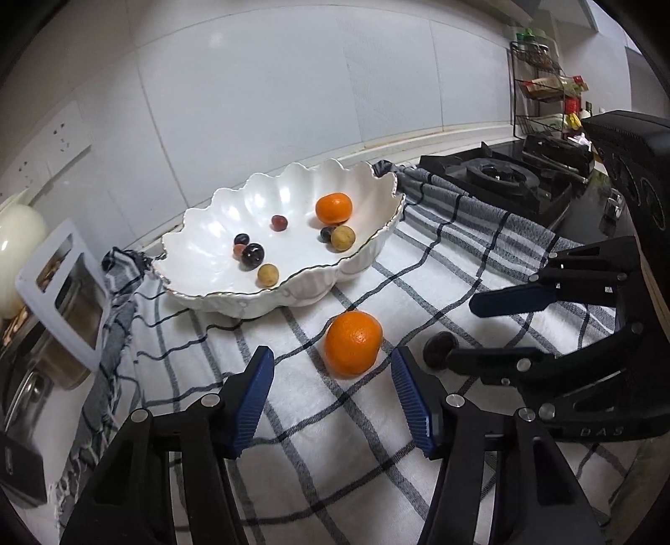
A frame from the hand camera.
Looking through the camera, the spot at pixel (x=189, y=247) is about 11.2 in away.
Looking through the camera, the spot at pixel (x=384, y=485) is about 4.7 in away.
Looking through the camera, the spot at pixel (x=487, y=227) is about 9.8 in away.
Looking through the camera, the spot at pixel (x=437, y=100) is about 18.0 in away.
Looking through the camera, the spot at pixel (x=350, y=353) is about 6.3 in away.
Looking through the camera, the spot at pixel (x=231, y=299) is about 6.6 in away.
